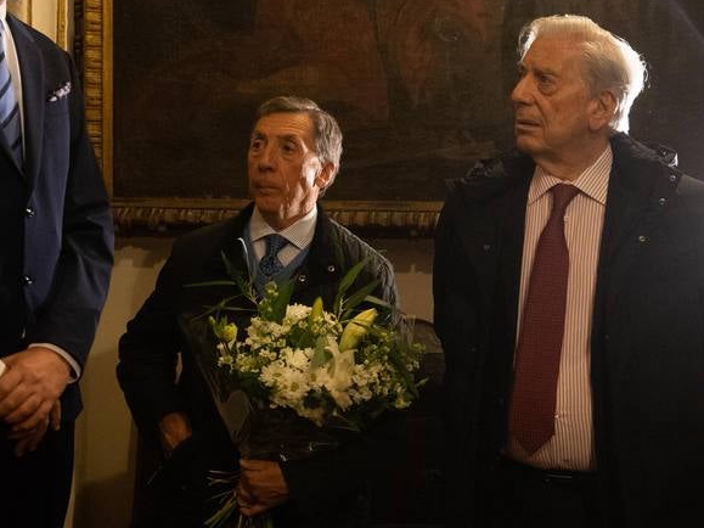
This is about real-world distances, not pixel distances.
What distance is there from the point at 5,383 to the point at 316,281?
37.2 inches

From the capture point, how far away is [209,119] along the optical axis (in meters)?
4.70

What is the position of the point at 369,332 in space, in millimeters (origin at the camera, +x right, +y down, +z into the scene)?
(41, 157, 2834)

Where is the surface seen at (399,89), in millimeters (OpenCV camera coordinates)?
(185, -678, 4711)

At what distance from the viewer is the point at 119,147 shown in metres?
4.73

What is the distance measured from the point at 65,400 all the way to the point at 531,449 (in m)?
1.08

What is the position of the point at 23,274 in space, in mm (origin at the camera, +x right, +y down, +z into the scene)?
(-712, 20, 2733)

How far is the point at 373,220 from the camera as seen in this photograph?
15.4ft

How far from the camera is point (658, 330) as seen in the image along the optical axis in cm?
284

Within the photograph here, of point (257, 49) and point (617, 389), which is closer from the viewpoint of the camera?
point (617, 389)

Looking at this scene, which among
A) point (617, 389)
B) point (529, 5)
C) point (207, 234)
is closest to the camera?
point (617, 389)

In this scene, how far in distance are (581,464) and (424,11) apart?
2.34 m

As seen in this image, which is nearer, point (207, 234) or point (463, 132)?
point (207, 234)

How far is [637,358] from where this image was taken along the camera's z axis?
2.82 m

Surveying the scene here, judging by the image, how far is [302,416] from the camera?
2.79 m

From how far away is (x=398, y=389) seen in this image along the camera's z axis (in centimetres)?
284

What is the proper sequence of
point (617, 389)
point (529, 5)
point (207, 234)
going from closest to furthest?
point (617, 389) < point (207, 234) < point (529, 5)

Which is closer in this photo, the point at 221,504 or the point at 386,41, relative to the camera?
the point at 221,504

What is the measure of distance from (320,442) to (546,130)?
92 cm

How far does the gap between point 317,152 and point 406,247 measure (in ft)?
4.66

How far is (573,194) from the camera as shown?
2.97 m

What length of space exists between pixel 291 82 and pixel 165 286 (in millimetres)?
1552

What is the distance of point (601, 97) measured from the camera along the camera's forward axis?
2990mm
